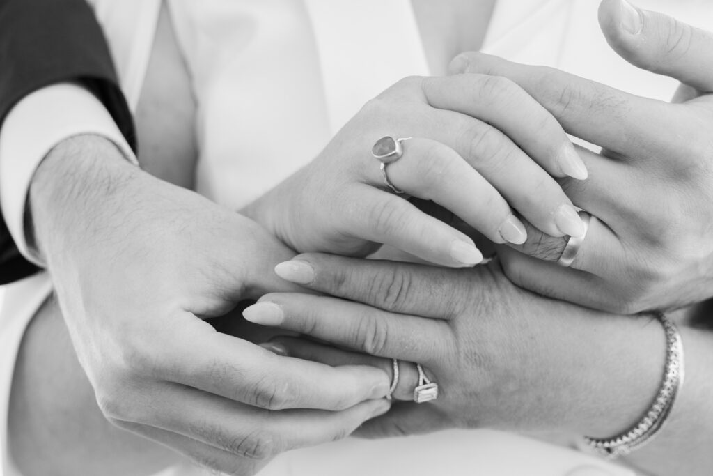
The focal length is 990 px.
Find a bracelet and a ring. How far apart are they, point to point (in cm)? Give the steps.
Bracelet: pixel (659, 404), depth ~ 41.9 cm
Ring: pixel (388, 155), depth ~ 37.6 cm
Difference across the image ~ 15.5 cm
Depth difference = 41.9 - 37.6 = 4.3 cm
Total distance = sqrt(difference across the image**2 + depth difference**2) = sqrt(15.5**2 + 4.3**2) = 16.1 cm
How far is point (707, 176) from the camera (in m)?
0.380
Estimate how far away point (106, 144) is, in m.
0.468
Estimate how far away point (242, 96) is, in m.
0.496
